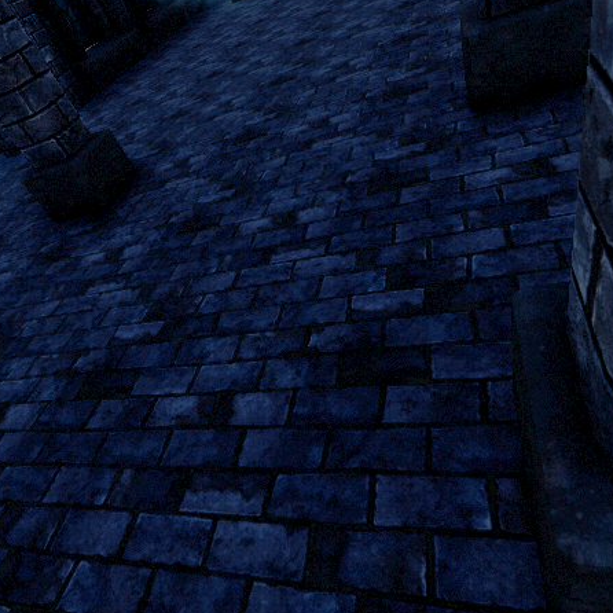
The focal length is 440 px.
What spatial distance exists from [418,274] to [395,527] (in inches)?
47.7

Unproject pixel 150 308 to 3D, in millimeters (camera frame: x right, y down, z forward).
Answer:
(-984, 21, 2764)

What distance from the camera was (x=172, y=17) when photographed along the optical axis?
42.3ft

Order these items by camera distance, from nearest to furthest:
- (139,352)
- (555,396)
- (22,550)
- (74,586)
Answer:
(555,396) → (74,586) → (22,550) → (139,352)

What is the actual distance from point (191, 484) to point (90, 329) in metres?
1.57

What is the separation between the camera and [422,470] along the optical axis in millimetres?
1448

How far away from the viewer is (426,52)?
4.45 metres

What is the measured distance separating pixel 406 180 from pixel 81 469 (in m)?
2.43

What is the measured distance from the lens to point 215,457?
5.79 ft

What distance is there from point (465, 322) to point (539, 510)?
93 cm

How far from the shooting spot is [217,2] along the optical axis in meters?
14.4

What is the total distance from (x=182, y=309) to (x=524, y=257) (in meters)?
1.85

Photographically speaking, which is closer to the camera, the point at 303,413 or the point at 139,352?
the point at 303,413

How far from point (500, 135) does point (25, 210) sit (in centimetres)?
517

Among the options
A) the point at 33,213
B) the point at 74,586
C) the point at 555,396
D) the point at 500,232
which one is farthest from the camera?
the point at 33,213

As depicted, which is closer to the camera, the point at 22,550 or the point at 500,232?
the point at 22,550

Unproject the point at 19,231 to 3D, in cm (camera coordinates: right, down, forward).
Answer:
(-310, -80, 479)

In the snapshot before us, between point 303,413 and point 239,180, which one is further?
point 239,180

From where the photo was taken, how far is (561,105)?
288 cm

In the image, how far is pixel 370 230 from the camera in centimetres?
258

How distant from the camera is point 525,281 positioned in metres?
1.91

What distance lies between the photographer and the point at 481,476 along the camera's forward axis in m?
1.37

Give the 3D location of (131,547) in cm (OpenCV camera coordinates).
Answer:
(-66, 91, 159)
